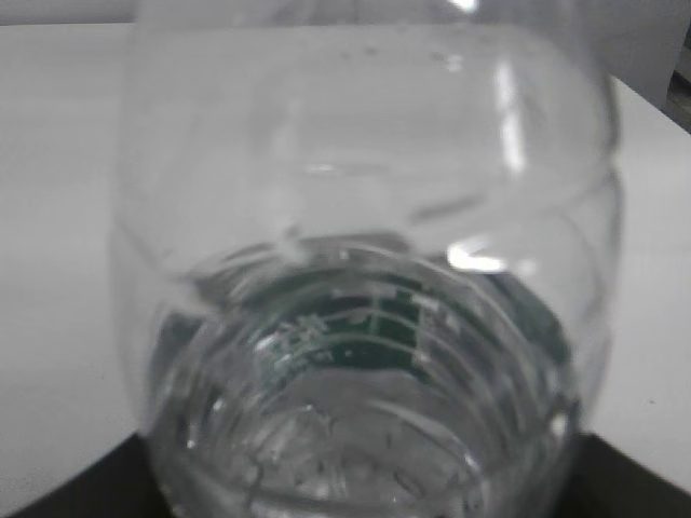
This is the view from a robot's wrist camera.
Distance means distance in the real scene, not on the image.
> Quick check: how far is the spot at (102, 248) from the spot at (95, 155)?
9.5 cm
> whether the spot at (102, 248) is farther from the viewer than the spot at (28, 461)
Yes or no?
yes
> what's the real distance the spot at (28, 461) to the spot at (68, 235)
11.9 cm
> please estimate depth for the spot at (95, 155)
31.2 cm
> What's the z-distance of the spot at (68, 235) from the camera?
24.9 cm
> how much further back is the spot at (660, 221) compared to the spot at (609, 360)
6.6 cm
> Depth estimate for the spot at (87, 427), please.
16.8 cm
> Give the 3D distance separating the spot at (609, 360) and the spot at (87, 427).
17.5 cm
